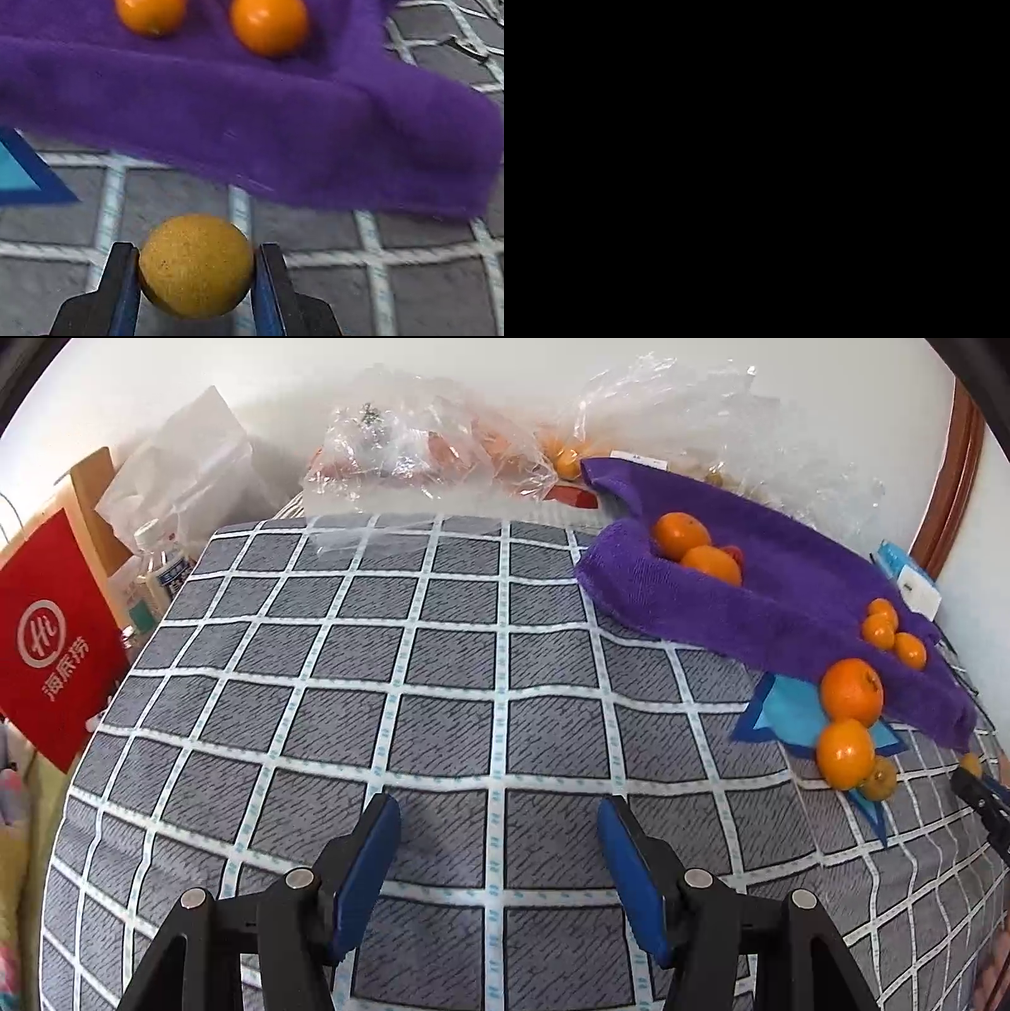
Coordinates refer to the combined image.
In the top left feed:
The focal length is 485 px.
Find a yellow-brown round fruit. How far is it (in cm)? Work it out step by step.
Pixel: (196, 276)
Edge pixels: (138, 266), (253, 266)
Apparent span = 253 − 138 = 115 px
True span ≈ 2.6 cm
Depth = focal length × true span / apparent span = 485 × 2.6 / 115 = 11.0 cm
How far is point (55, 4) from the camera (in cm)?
23.1
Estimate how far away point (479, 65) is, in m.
0.201
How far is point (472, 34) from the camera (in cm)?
21.8
